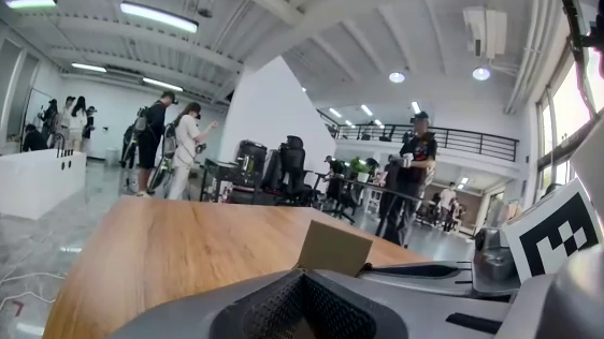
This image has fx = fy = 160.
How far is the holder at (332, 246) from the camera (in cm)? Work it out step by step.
Actual span ≈ 7.7 cm
Edges: (303, 244), (364, 261)
Span in pixels = √((364 - 303)² + (261 - 244)²) = 63 px
Depth = focal length × actual span / span in pixels = 160 × 7.7 / 63 = 19.6 cm
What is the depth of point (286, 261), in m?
0.372
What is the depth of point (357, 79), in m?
5.969
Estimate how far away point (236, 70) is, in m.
2.635
